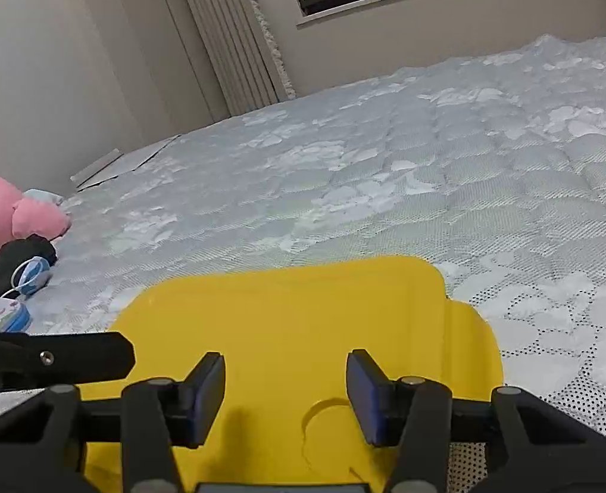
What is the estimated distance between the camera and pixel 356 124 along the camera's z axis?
2.476 ft

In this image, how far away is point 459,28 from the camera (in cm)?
174.8

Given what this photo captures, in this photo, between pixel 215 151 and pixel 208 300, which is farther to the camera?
pixel 215 151

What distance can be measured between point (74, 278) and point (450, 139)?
550 mm

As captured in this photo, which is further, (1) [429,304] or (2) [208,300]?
(2) [208,300]

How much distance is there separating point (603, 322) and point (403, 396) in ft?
0.638

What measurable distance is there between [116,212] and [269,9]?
1.580 meters

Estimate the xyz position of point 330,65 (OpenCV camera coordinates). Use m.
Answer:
(0.138, -0.862, 2.001)

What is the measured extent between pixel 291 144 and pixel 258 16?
1.454 meters

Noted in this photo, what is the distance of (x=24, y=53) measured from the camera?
112.7cm

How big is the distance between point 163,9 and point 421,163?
1.897 metres

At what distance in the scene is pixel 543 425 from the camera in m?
0.073

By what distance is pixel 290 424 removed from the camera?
6.20 inches

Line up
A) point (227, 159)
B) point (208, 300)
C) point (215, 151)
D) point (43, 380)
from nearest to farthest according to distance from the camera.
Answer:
point (43, 380) < point (208, 300) < point (227, 159) < point (215, 151)

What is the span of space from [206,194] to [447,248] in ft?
1.481

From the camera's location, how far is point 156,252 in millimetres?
537

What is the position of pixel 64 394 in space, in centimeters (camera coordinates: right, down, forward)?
(-5.1, 3.1, 8.1)

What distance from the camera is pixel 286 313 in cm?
21.8

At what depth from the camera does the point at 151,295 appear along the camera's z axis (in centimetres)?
27.0

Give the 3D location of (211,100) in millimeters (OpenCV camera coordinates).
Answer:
(-468, -754, 2169)

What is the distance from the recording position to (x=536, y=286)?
0.264 metres

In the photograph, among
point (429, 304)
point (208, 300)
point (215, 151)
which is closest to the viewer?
point (429, 304)
